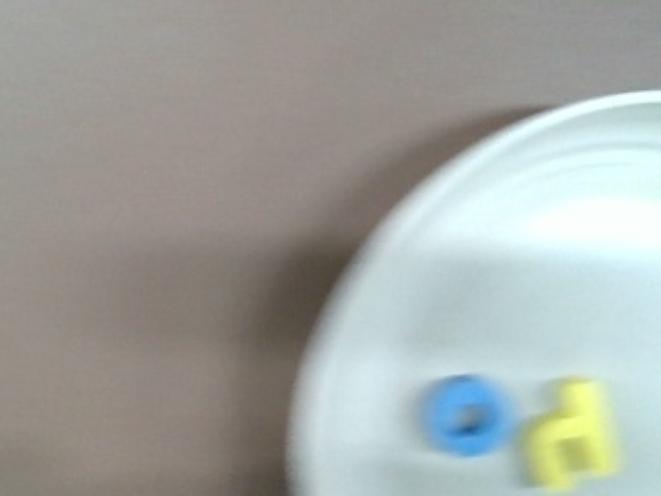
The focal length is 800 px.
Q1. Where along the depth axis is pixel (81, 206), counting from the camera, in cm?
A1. 22.5 cm

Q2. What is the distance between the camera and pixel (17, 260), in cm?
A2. 22.4 cm

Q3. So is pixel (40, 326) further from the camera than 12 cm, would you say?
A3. yes

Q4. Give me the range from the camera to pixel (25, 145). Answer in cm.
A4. 22.0 cm

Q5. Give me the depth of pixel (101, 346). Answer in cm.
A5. 23.1 cm

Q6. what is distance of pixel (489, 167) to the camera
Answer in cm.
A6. 22.6 cm

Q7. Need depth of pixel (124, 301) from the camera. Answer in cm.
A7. 23.1 cm

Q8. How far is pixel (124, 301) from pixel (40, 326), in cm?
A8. 2.6 cm

